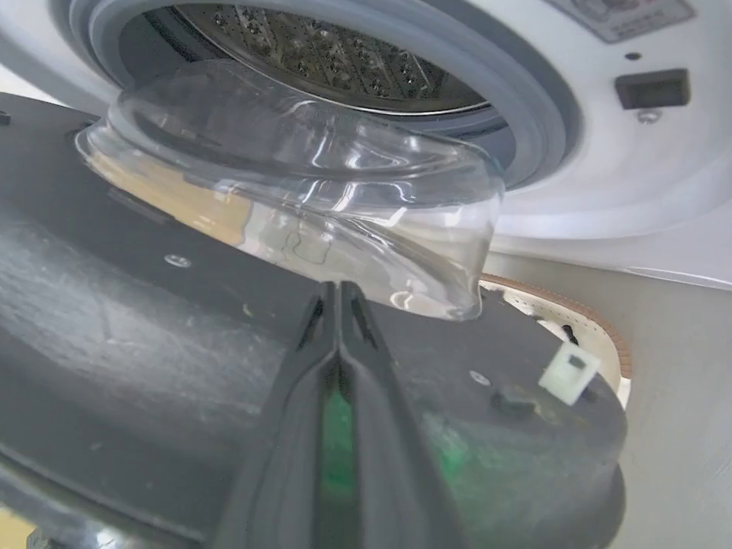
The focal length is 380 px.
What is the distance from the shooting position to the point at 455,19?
0.14m

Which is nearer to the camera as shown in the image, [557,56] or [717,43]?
[717,43]

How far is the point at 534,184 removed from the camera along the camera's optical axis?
28.3 centimetres

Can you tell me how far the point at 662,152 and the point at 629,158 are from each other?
0.061 ft

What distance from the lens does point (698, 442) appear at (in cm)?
47.9

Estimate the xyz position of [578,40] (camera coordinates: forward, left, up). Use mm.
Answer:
(136, -75, 82)

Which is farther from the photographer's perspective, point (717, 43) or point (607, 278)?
point (607, 278)

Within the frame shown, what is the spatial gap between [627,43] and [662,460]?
564mm

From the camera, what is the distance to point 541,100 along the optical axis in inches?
7.03

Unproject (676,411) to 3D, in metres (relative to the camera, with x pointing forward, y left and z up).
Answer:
(0.498, -0.392, -0.173)

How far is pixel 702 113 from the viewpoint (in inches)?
6.03

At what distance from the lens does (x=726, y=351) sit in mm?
477

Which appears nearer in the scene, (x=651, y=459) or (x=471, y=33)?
(x=471, y=33)

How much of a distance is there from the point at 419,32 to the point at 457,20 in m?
0.01

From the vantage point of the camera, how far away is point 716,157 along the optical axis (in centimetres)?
17.8

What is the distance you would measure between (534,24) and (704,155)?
116 mm

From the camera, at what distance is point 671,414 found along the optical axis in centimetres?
50.1
